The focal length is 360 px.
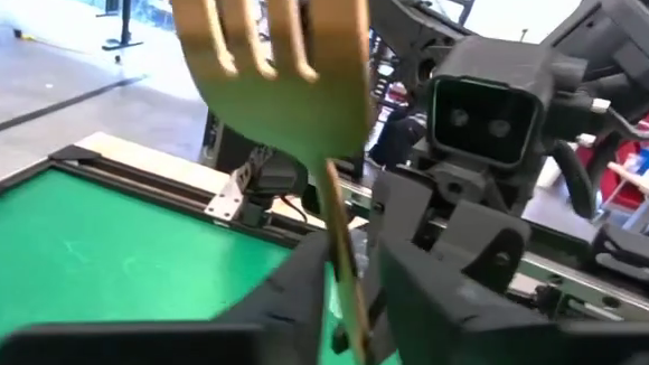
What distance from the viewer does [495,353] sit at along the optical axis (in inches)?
1.89

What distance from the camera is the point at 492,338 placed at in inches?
1.93

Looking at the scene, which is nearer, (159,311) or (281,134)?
(281,134)

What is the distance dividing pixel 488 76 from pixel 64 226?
1.986ft

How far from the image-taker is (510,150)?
6.65 inches

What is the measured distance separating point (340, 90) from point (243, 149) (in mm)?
1867

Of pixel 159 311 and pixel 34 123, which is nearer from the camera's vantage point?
pixel 159 311

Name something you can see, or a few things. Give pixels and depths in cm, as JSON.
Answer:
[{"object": "gold fork", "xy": [283, 81], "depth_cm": 8.4}]

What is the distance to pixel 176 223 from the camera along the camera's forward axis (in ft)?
2.040

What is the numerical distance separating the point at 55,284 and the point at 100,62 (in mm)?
3977

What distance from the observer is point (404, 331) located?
83 mm

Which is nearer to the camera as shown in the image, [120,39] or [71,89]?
[71,89]

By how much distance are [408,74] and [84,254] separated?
0.492m

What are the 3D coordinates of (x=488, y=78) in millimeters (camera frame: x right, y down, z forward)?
(71, -45, 158)

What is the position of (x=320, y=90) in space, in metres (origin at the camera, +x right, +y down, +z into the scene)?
(-0.001, -0.021, 0.083)

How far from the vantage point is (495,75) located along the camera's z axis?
15.9 centimetres

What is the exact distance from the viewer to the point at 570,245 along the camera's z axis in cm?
17.4

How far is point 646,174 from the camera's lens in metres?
3.242
